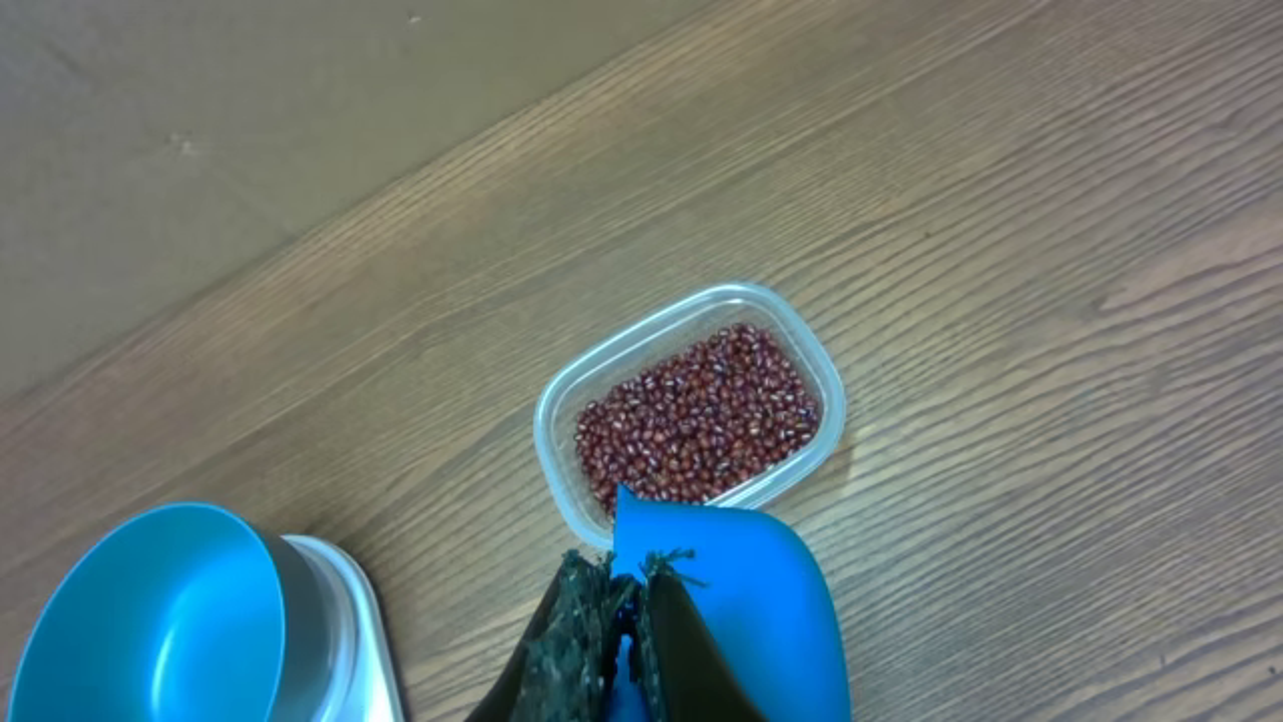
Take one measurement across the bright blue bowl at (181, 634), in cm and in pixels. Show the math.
True size ~ 15.8 cm
Opposite edges: (43, 612), (323, 612)
Size in pixels = 323 - 43 = 280 px
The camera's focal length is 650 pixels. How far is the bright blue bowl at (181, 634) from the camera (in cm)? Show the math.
Distance = focal length * true size / size in pixels = 650 * 15.8 / 280 = 36.7 cm
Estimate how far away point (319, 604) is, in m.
0.365
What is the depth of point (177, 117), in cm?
45.3
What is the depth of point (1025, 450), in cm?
36.4
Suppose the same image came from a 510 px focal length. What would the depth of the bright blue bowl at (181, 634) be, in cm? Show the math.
Distance = focal length * true size / size in pixels = 510 * 15.8 / 280 = 28.8 cm
